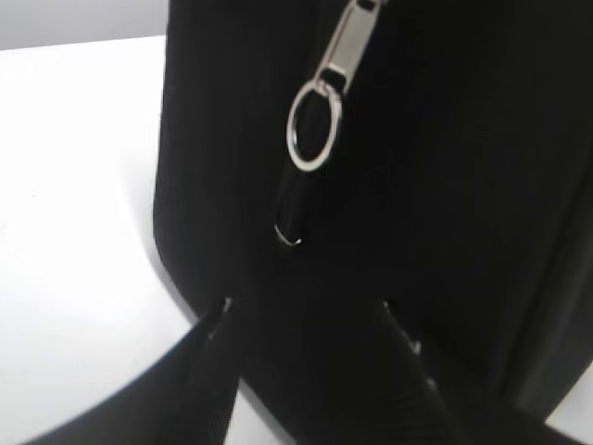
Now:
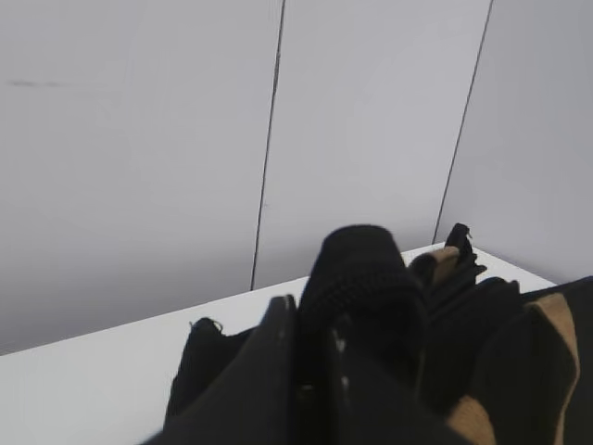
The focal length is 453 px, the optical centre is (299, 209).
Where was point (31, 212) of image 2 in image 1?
out of view
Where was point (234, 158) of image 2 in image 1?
out of view
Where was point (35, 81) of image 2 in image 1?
out of view
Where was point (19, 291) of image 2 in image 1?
out of view
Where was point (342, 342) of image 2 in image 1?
on the gripper
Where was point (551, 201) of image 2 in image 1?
out of view
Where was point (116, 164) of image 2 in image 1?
out of view
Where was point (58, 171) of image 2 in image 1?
out of view
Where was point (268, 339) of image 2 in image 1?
on the gripper
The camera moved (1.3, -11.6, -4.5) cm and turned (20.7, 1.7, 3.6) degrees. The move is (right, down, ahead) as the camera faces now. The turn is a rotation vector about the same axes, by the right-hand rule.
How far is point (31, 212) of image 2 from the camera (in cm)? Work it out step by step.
In image 1: out of view, so can't triangulate
Depth by eye ~ 47.0 cm
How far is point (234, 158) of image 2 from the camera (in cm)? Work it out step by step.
In image 1: out of view, so can't triangulate
Depth by eye ~ 58.1 cm
